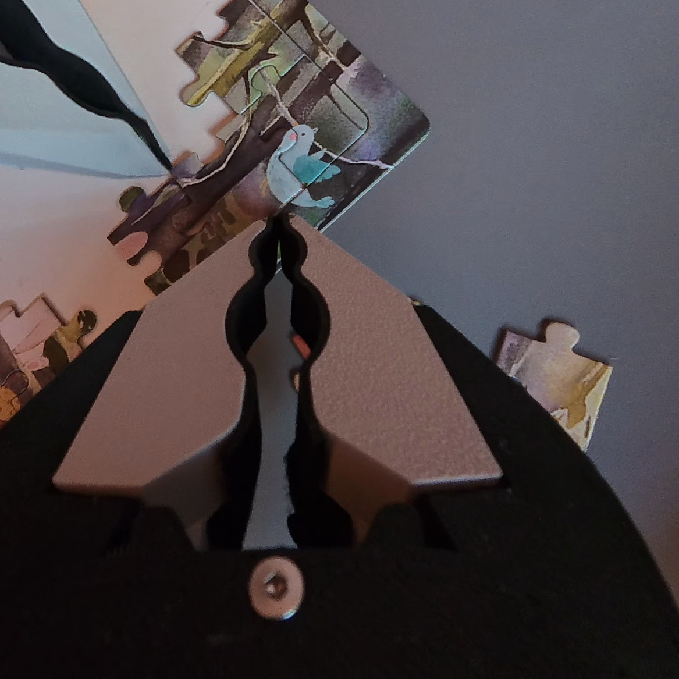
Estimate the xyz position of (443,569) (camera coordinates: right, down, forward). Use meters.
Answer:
(0.011, 0.024, 0.058)

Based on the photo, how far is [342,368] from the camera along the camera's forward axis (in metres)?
0.085

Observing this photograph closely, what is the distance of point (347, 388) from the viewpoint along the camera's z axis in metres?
0.081

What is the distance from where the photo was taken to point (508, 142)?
14.9 centimetres

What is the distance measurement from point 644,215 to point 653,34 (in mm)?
58

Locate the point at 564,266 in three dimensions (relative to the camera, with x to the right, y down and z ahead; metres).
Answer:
(0.068, -0.025, 0.152)

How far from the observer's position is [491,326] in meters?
0.154

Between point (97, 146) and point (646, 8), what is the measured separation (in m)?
0.175

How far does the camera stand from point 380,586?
5.6cm

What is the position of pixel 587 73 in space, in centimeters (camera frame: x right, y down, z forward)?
(7.8, -8.6, 14.8)

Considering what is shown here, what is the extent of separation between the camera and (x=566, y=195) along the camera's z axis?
0.493 feet

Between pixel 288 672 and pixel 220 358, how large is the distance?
0.154 ft

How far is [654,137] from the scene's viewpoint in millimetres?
149

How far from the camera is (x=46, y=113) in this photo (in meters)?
0.097

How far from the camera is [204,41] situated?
0.146m
